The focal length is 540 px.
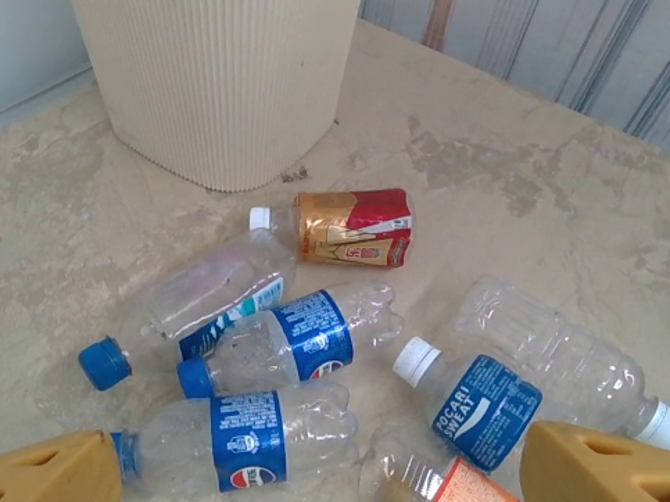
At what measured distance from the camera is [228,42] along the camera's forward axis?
14.75 inches

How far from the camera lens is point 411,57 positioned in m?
0.70

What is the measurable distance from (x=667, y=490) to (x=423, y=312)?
37.5cm

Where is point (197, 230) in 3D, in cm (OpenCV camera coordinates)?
(-12.1, -1.8, 47.2)

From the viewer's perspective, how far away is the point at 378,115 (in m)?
0.61

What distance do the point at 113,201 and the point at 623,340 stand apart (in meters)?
0.46

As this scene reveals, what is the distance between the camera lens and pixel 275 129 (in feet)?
1.53

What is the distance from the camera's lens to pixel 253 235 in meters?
0.42

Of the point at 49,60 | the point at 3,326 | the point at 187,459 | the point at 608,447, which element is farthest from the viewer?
the point at 49,60

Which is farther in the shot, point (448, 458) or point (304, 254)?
point (304, 254)

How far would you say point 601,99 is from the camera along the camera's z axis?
0.71 meters

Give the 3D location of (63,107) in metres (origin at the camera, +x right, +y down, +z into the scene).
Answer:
(-0.289, -0.152, 0.559)

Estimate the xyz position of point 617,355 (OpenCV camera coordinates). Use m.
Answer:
(0.191, 0.071, 0.371)

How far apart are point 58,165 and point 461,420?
16.68 inches

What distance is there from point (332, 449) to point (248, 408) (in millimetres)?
55

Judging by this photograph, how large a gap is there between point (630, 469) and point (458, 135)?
0.56m

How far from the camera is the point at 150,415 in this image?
1.189 feet

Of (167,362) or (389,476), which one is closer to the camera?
(389,476)

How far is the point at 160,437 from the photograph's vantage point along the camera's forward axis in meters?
0.31

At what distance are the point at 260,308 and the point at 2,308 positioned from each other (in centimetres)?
20.0

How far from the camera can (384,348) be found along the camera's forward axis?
38.4cm

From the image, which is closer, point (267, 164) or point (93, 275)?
point (93, 275)

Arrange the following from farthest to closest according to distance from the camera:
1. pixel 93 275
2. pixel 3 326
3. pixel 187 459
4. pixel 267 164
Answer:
pixel 267 164, pixel 93 275, pixel 3 326, pixel 187 459
